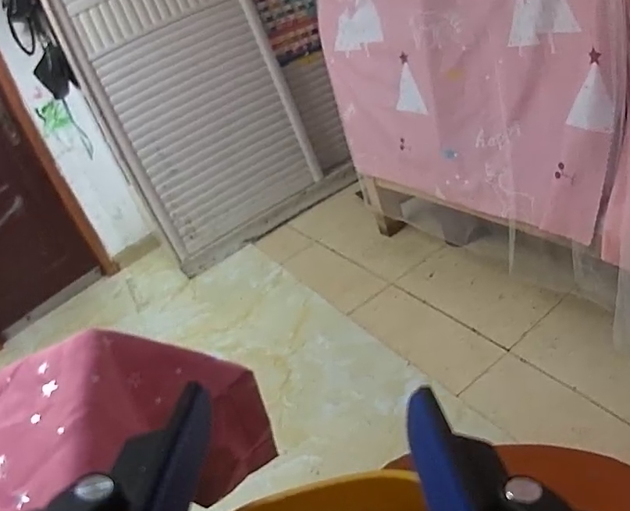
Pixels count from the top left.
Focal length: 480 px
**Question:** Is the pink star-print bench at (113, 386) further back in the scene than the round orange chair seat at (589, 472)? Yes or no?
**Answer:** no

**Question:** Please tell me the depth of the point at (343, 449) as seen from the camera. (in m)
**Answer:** 1.064

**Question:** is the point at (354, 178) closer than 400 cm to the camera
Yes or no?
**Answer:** yes

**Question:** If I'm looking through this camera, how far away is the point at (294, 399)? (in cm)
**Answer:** 125.9

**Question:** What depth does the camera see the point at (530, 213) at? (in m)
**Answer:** 1.080

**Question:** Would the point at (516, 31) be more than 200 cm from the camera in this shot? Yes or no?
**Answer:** no

